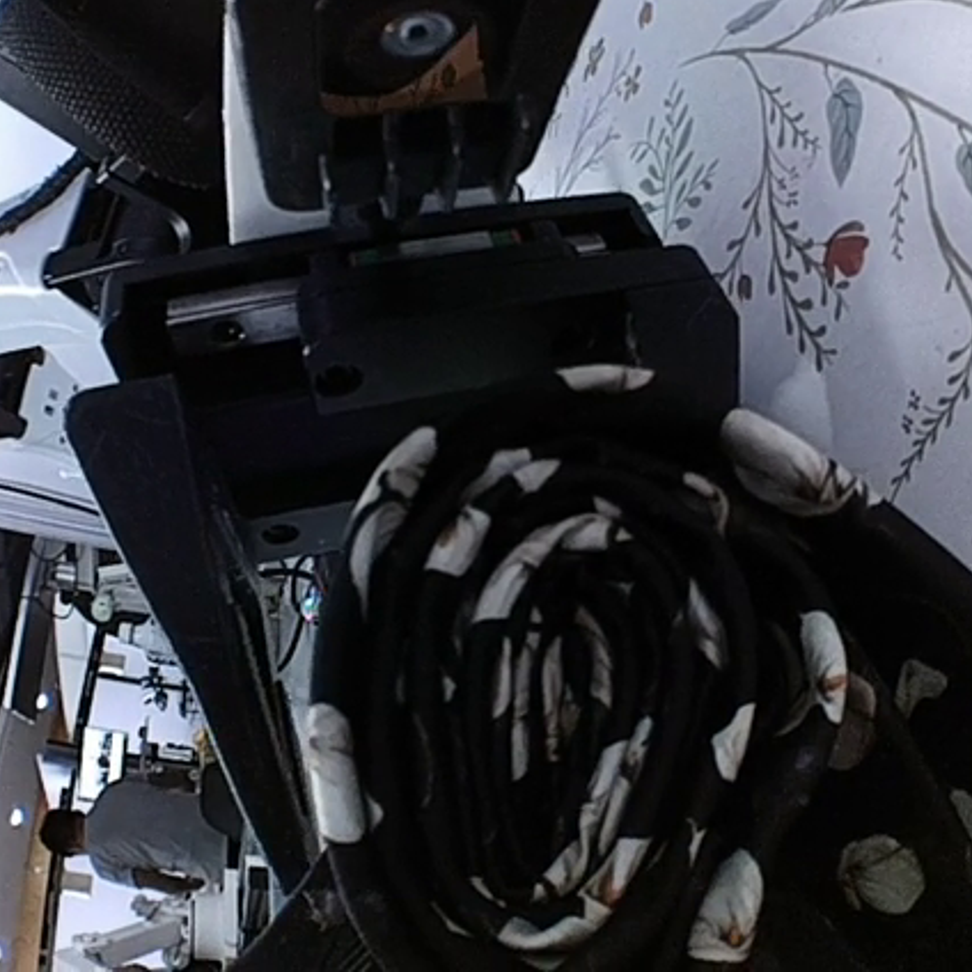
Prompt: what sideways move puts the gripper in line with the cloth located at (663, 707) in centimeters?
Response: 1.2 centimeters to the right

